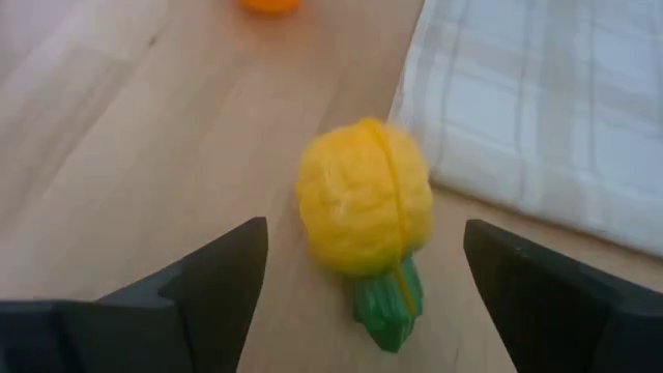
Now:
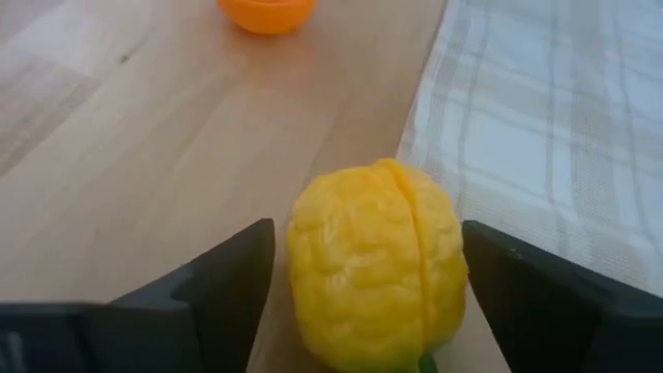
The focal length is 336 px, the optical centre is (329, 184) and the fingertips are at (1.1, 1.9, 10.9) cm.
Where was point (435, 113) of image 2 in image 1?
[421, 77]
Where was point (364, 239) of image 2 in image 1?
[353, 179]
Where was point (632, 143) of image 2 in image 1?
[591, 95]
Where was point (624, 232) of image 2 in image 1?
[574, 171]
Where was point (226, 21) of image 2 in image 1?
[234, 2]
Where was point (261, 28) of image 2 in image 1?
[265, 7]
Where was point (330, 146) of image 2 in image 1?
[333, 112]
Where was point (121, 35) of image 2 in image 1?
[146, 20]
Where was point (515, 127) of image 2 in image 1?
[490, 87]
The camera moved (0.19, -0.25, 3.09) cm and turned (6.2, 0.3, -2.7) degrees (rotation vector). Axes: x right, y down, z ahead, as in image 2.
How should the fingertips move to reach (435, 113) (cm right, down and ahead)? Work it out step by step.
Match in image 1: (421, 77)
Lens distortion: small
Corrected for the turn = (421, 77) rotated by (-6.2, -0.3, 2.7) degrees = (421, 120)
Parallax in x = 421 - 435 = -14 px
Pixels from centre = 421 - 329 = 92 px
Depth = (focal length * move right - pixels from centre * move ahead) / parallax = (336 * 0.19 - 92 * 3.09) / (-14) = (63.84 - 284.28) / (-14) = -220.44 / (-14) = 15.7 cm
Right of the camera = (x - centre x) * depth / focal length = (435 - 329) * 15.7 / 336 = 5.0 cm
Down from the camera = (y - centre y) * depth / focal length = (113 - 184) * 15.7 / 336 = -3.3 cm
Offset = (right, down, depth) - fingertips = (5.0, -3.3, 15.7) - (1.1, 1.9, 10.9) = (3.9, -5.2, 4.8) cm
If I closed now, would that point be between the fingertips? no
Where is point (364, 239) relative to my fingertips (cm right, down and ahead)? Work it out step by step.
Match in image 1: (353, 179)
Lens distortion: small
Corrected for the turn = (353, 179) rotated by (-6.2, -0.3, 2.7) degrees = (351, 217)
Parallax in y = 217 - 239 = -22 px
Pixels from centre = 217 - 184 = 33 px
Depth = (focal length * move down - pixels from centre * move ahead) / parallax = (336 * (-0.25) - 33 * 3.09) / (-22) = (-84 - 101.97) / (-22) = -185.97 / (-22) = 8.5 cm
Right of the camera = (x - centre x) * depth / focal length = (364 - 329) * 8.5 / 336 = 0.9 cm
Down from the camera = (y - centre y) * depth / focal length = (239 - 184) * 8.5 / 336 = 1.4 cm
Offset = (right, down, depth) - fingertips = (0.9, 1.4, 8.5) - (1.1, 1.9, 10.9) = (-0.2, -0.5, -2.4) cm
If I closed now, would that point be between the fingertips? maybe
